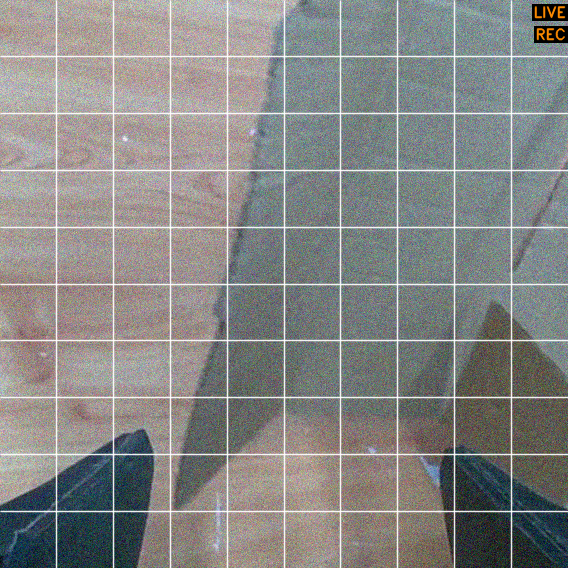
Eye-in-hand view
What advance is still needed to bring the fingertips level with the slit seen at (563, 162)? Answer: Roughly 9.6 cm.
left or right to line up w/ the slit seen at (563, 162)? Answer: Right.
